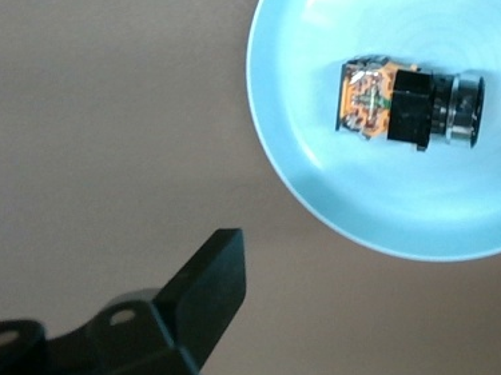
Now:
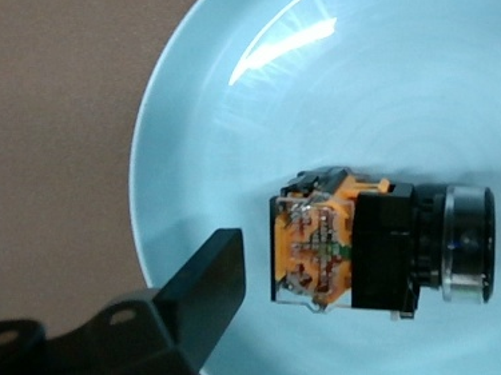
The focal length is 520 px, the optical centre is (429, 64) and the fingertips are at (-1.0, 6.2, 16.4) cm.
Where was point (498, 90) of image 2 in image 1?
[497, 15]
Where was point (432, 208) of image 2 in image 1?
[444, 85]
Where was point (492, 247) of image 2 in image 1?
[479, 112]
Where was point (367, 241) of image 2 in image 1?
[401, 99]
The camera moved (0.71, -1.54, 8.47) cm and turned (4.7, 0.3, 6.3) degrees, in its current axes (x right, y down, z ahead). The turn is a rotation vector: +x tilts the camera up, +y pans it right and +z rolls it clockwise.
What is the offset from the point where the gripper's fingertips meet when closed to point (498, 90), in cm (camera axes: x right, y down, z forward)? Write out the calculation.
In image 1: (497, 15)
Lens distortion: small
With the camera's turn undone = (497, 15) rotated by (-4.7, -0.3, -6.3) degrees = (490, 51)
Shift in y = 51 - 90 = -39 px
Pixels from centre = 51 - 64 = -13 px
Depth = (focal length · move down - pixels from centre · move ahead) / shift = (520 · (-1.54) - (-13) · 8.47) / (-39) = (-800.8 - (-110.11)) / (-39) = -690.69 / (-39) = 17.7 cm
Right of the camera = (x - centre x) · depth / focal length = (498 - 429) · 17.7 / 520 = 2.3 cm
Down from the camera = (y - centre y) · depth / focal length = (90 - 64) · 17.7 / 520 = 0.9 cm
From the fingertips = (right, down, depth) - fingertips = (2.3, 0.9, 17.7) - (-1.0, 6.2, 16.4) = (3.3, -5.3, 1.3) cm
Is that point where the fingertips would close? no
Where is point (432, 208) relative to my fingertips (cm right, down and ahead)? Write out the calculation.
In image 1: (444, 85)
Lens distortion: small
With the camera's turn undone = (444, 85) rotated by (-4.7, -0.3, -6.3) degrees = (446, 126)
Shift in y = 126 - 208 = -82 px
Pixels from centre = 126 - 64 = 62 px
Depth = (focal length · move down - pixels from centre · move ahead) / shift = (520 · (-1.54) - 62 · 8.47) / (-82) = (-800.8 - 525.14) / (-82) = -1325.94 / (-82) = 16.2 cm
Right of the camera = (x - centre x) · depth / focal length = (432 - 429) · 16.2 / 520 = 0.1 cm
Down from the camera = (y - centre y) · depth / focal length = (208 - 64) · 16.2 / 520 = 4.5 cm
From the fingertips = (right, down, depth) - fingertips = (0.1, 4.5, 16.2) - (-1.0, 6.2, 16.4) = (1.1, -1.7, -0.2) cm
Is that point where the fingertips would close? maybe
